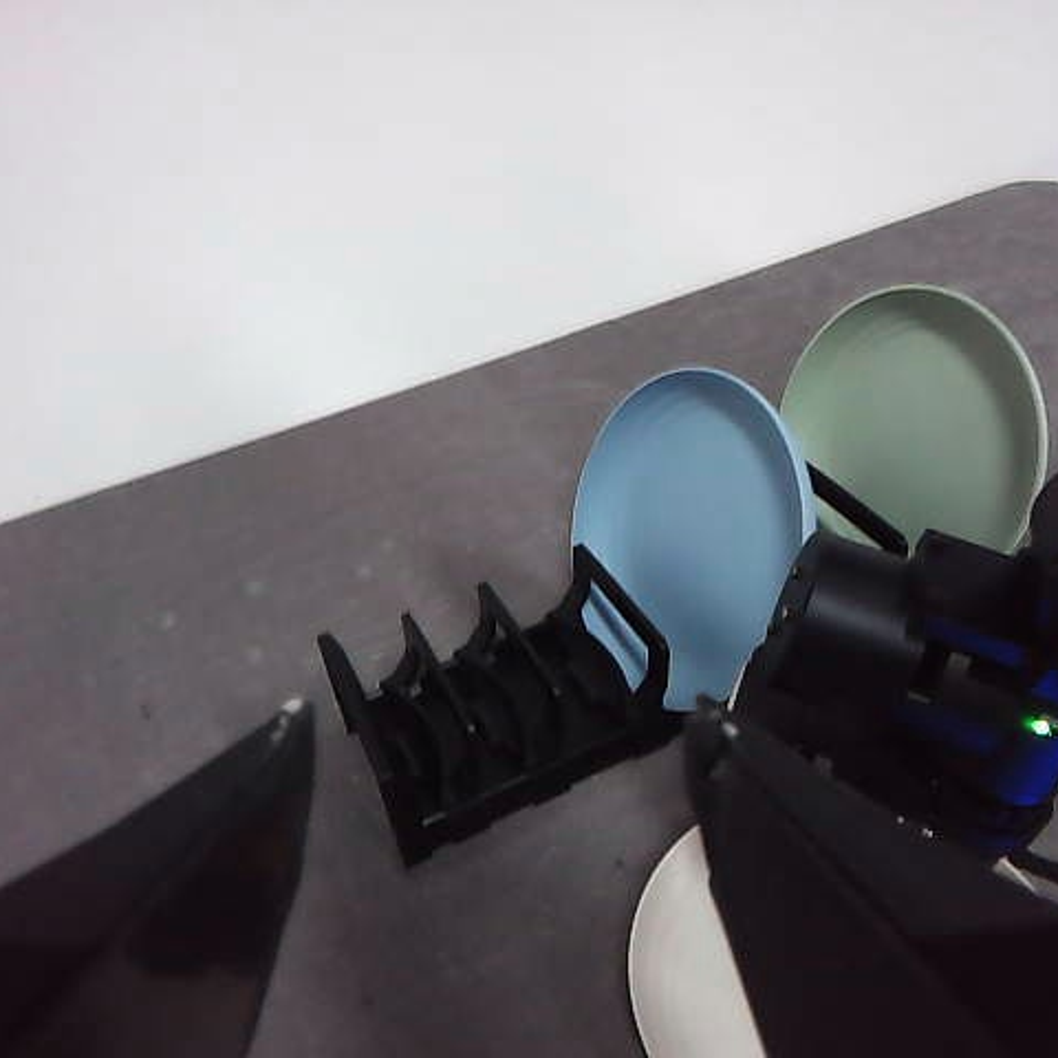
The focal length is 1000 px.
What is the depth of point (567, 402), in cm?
87.8
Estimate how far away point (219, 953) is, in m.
0.098
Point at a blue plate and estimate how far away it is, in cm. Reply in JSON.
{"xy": [693, 508], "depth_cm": 59.9}
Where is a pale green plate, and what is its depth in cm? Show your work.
Pixel: (913, 397)
Edges: (866, 502), (1006, 326)
Size in pixels = √((1006 − 866)² + (502 − 326)²) = 225 px
Actual size ≈ 13.8 cm
Distance = focal length × actual size / size in pixels = 1000 × 13.8 / 225 = 61.3 cm
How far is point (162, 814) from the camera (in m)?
0.098
